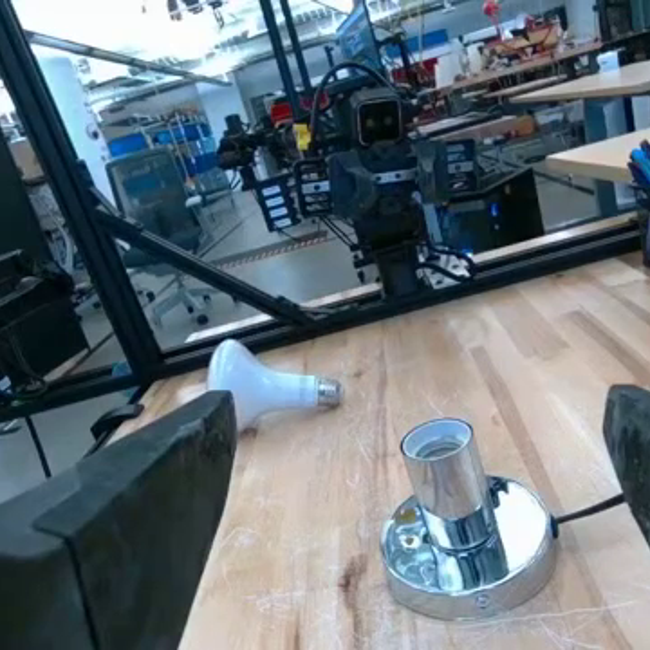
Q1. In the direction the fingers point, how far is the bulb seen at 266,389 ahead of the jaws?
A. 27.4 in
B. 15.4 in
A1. B

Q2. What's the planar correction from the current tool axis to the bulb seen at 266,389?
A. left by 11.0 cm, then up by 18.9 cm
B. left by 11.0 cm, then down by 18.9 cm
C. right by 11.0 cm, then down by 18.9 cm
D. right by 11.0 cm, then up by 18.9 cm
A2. B

